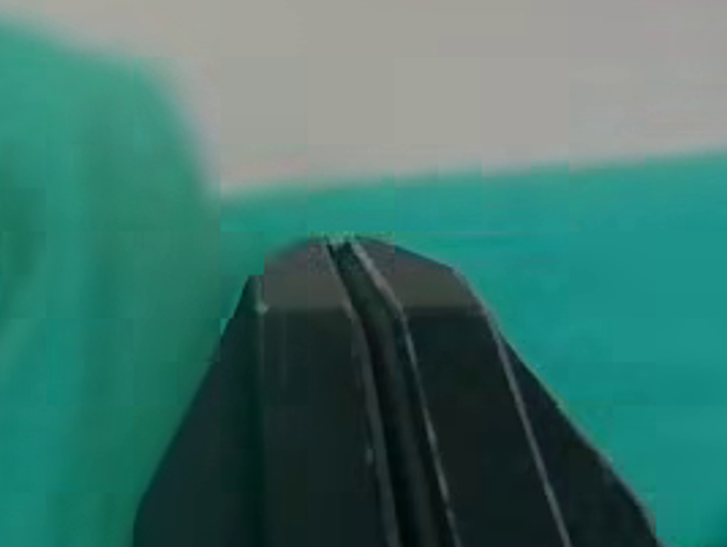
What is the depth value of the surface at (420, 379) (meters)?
0.070 m
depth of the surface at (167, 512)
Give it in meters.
0.064 m
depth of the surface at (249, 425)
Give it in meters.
0.068 m
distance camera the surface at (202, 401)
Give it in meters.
0.070 m
